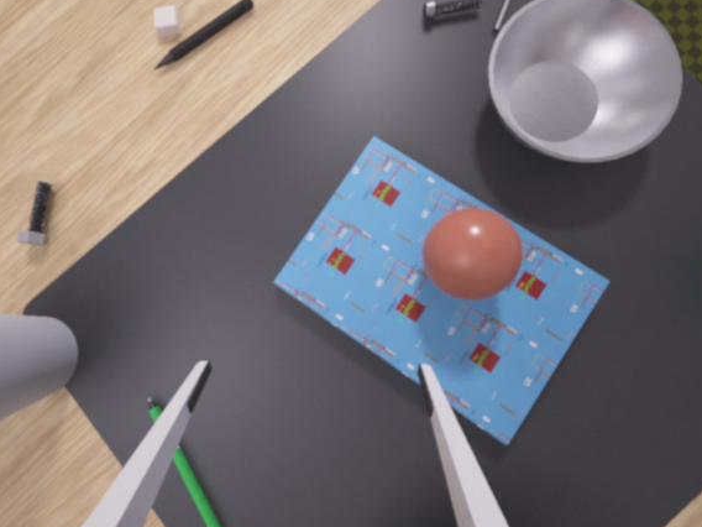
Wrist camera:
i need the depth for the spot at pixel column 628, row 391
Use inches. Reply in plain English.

9.1 in.

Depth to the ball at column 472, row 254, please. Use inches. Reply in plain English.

That's 6.6 in.

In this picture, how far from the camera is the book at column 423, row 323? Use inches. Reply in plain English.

Maybe 8.6 in.

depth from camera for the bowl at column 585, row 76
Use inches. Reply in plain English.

9.8 in, roughly.

